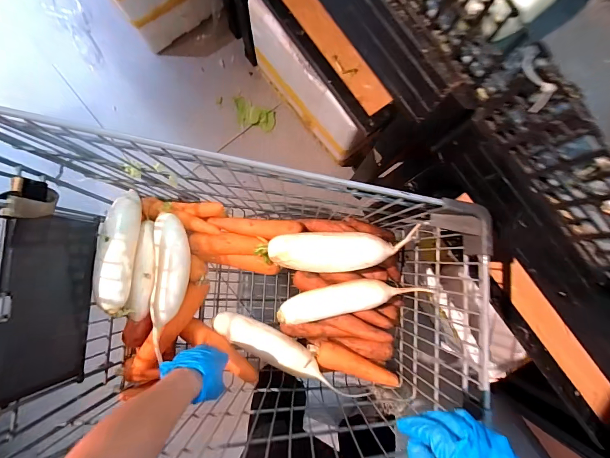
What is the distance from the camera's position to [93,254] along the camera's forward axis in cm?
59.4

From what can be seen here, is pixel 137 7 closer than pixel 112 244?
No

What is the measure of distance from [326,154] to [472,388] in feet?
2.73

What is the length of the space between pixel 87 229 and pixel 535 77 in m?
0.66

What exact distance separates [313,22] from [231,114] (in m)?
0.61

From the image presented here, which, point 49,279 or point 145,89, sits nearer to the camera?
point 49,279

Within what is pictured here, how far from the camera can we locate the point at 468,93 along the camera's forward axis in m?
0.40

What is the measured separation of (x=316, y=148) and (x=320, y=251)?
61.7cm

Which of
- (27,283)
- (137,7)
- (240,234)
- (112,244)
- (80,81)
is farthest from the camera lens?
(80,81)

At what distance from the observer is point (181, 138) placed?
1213 millimetres

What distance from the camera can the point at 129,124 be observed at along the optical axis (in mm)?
1178

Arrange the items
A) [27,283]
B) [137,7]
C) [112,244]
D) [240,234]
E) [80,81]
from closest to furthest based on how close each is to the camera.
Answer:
1. [27,283]
2. [112,244]
3. [240,234]
4. [137,7]
5. [80,81]

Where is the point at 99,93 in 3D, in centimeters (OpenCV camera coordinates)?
(-69.3, -45.6, 114.9)

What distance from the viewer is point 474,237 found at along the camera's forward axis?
0.47 meters

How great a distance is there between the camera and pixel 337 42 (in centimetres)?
62.4

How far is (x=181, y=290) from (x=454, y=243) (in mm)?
501

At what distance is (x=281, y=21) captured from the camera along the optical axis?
24.90 inches

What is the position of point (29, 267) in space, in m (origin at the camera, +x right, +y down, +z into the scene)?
(-0.392, 0.054, 0.485)

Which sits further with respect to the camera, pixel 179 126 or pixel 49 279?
pixel 179 126

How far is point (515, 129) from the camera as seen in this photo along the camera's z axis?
14.55 inches

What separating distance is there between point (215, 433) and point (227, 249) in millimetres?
316

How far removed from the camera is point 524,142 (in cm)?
36.4

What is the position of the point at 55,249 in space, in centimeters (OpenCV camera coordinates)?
(-38.6, 3.1, 52.7)
